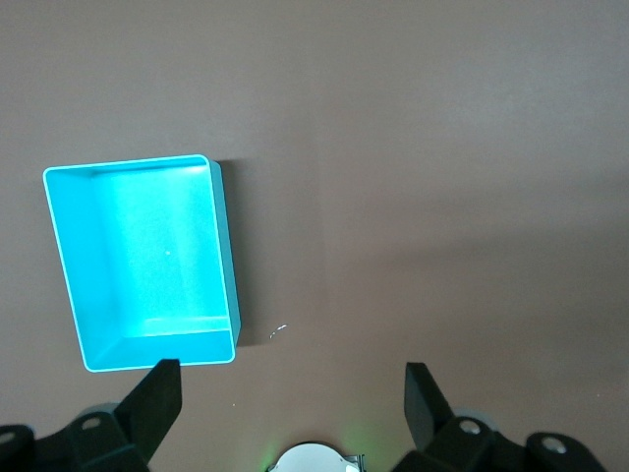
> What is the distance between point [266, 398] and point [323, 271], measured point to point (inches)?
10.7 in
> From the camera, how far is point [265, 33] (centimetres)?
59.7 cm
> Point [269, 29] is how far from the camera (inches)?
23.5 in
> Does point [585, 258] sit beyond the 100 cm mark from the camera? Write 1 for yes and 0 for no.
0
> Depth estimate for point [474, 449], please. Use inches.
3.8 in
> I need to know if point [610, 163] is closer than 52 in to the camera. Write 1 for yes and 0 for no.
1
